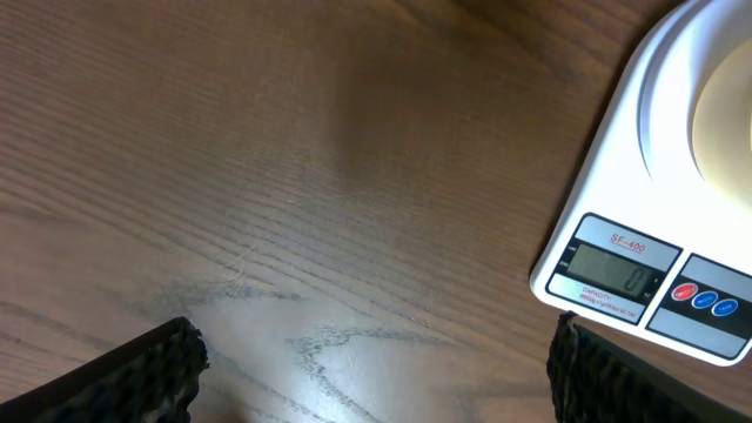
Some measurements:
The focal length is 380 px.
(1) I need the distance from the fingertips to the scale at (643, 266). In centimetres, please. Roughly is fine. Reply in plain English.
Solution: 21 centimeters, roughly.
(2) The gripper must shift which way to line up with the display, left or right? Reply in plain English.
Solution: Pretty sure it's right.
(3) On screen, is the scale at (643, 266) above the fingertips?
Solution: Yes.
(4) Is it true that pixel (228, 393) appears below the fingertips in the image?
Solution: Yes.
